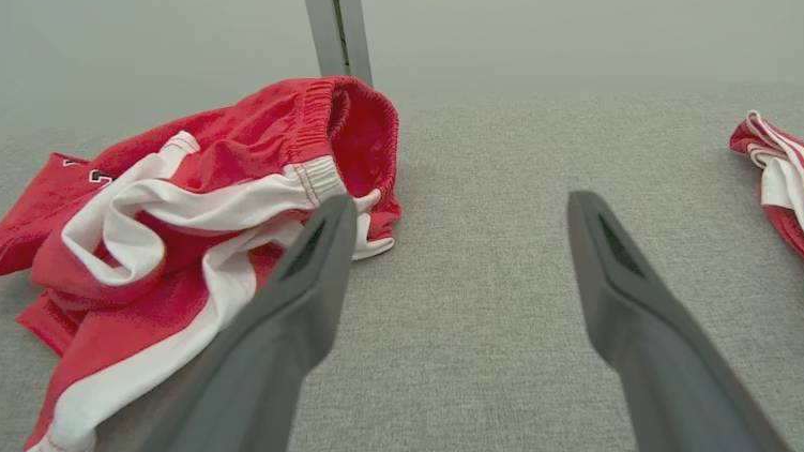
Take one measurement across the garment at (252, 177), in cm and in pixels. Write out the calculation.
Physical size ≈ 21.0 cm
Endpoints: (35, 334), (373, 91)
Size in pixels = √((373 − 35)² + (334 − 91)²) = 416 px
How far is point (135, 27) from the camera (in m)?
0.77
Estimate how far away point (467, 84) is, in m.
0.80
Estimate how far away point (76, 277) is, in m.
0.23
